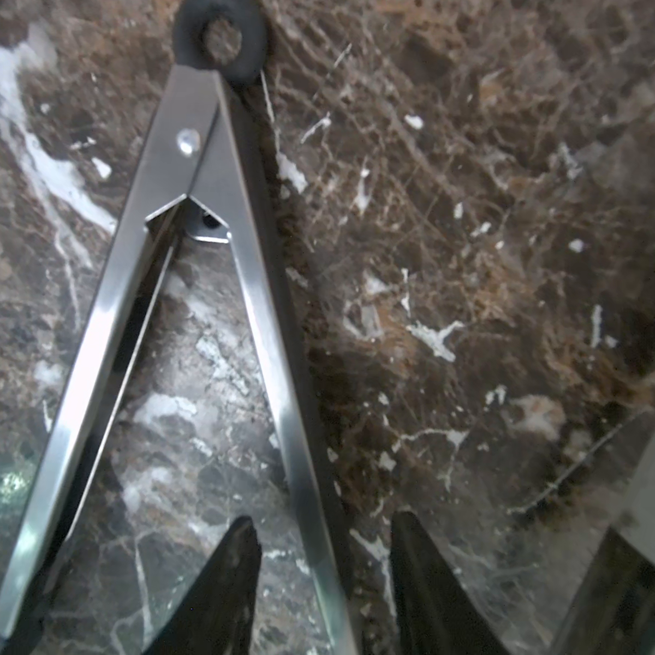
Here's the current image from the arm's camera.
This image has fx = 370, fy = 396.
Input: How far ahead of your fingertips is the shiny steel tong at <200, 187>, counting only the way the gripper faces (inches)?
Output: 0.9in
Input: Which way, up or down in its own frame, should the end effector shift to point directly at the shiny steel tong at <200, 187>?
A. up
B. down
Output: A. up
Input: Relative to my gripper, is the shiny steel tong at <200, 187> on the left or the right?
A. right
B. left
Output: B. left
